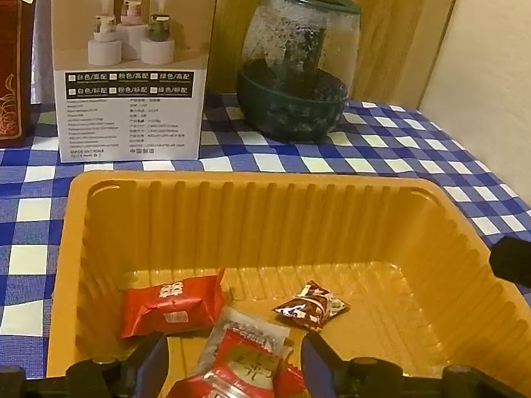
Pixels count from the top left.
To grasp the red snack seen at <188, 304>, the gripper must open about 29 mm.
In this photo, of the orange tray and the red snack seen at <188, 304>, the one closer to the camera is the red snack.
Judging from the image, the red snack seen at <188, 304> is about 60 mm long.
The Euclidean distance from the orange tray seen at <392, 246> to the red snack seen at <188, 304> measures 179 mm.
